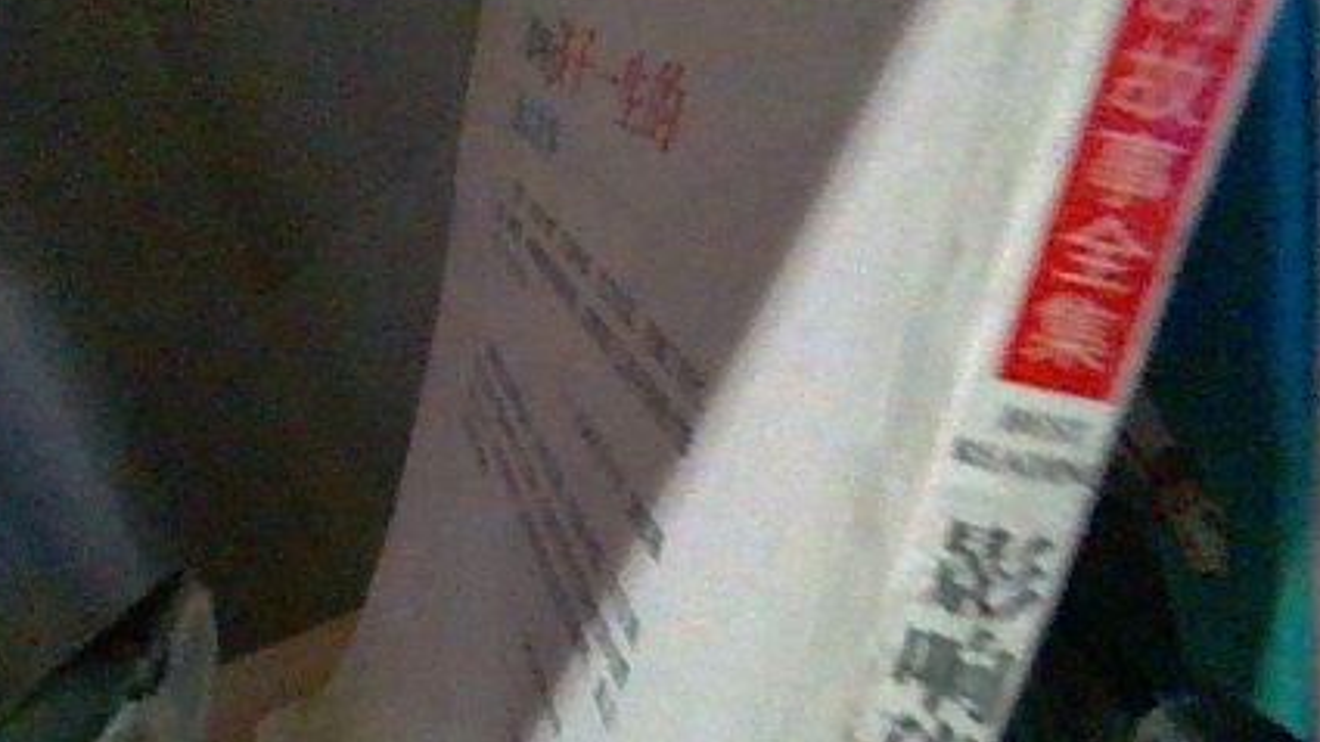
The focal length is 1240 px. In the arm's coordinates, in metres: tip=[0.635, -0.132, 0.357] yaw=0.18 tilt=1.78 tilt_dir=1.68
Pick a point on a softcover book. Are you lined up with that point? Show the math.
Softcover book: pixel (818, 411)
Where the gripper would land if lowered straight down: (613, 625)
Gap right in the image ~ 0.017 m
Gap up in the image ~ -0.022 m (as if seen from straight overhead; perspective puts the point's pixel above the landing spot)
Image right, in the arm's axes = (cos(yaw), sin(yaw)) = (cos(0.18), sin(0.18)) = (0.984, 0.179)
Image up, in the arm's axes = (-sin(yaw), cos(yaw)) = (-0.179, 0.984)
Move = gap right * image right + gap up * image up = 0.017 * (0.984, 0.179) + (-0.022) * (-0.179, 0.984) = (0.021, -0.019) m
New position = tip + move = (0.635, -0.132) + (0.021, -0.019) = (0.656, -0.151) m
Distance to move = sqrt(0.021**2 + (-0.019)**2) = 0.028 m
Lined up (within 0.02 m)? 0.028 >= 0.02, so no
